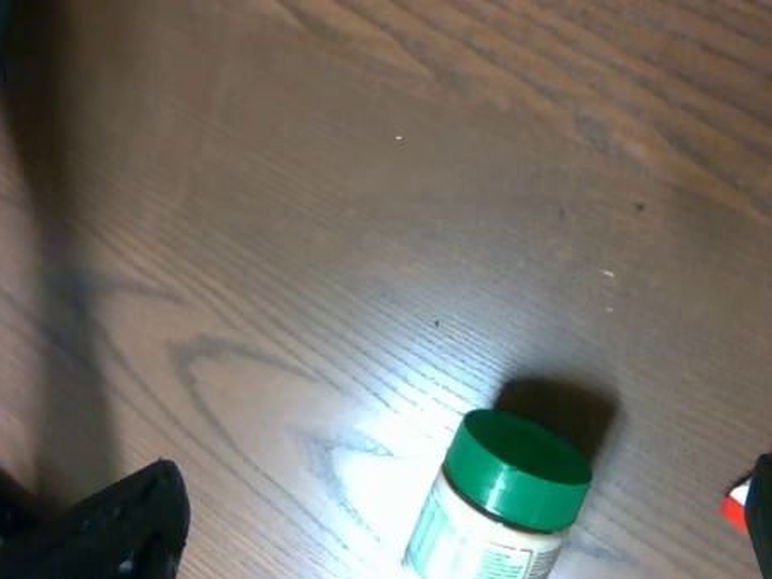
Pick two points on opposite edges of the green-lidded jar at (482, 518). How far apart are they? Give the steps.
Physical size ≈ 6.1 cm
Edges: (428, 495), (557, 551)
Apparent size = √((557 − 428)² + (551 − 495)²) = 141 px
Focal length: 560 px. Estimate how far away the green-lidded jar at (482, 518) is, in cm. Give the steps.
Depth = focal length × physical size / apparent size = 560 × 6.1 / 141 = 24.2 cm
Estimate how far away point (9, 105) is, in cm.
38.7
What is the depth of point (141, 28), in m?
0.351
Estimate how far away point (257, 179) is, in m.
0.333
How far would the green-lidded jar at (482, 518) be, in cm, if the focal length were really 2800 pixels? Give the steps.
Depth = focal length × physical size / apparent size = 2800 × 6.1 / 141 = 121.1 cm
